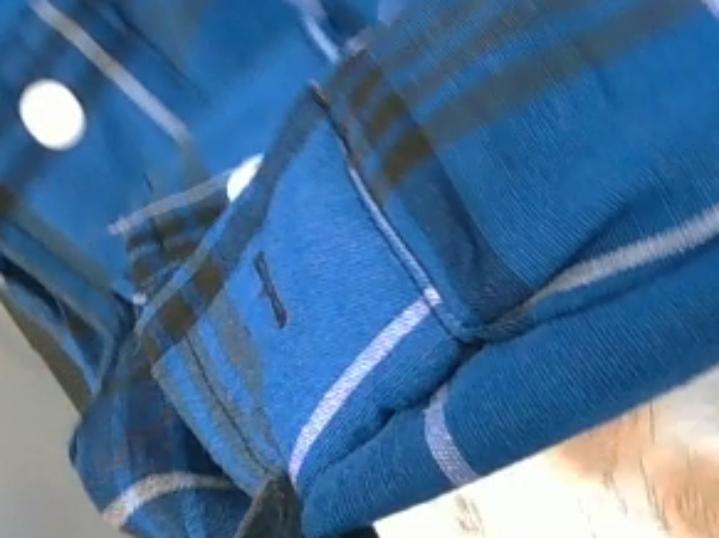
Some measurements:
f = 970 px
Tell me how far into the scene the point at (144, 487) sits, measured from the camera. about 0.166 m
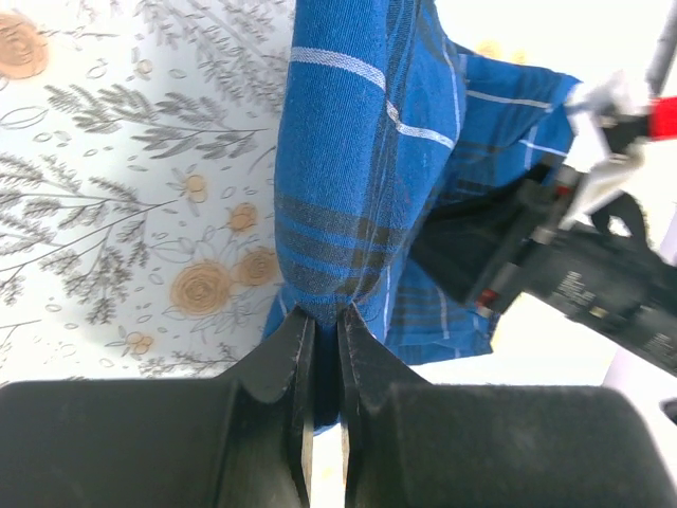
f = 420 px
Tell me how far into the scene the point at (334, 283) sits, measured from the camera. about 0.121 m
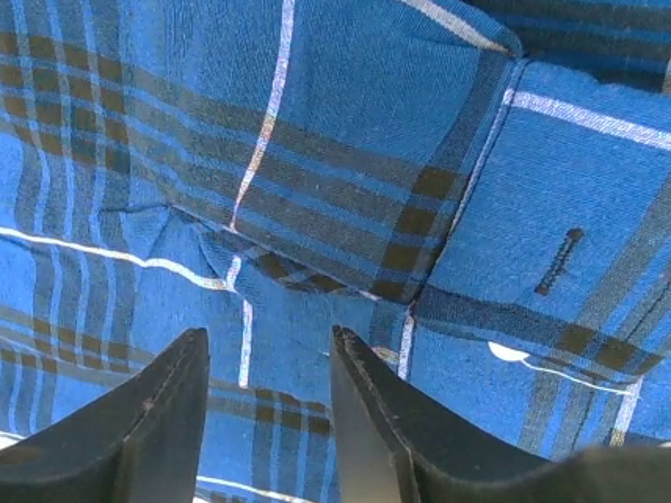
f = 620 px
Tell me how far into the scene the point at (494, 204) sits, measured from the camera. about 0.143 m
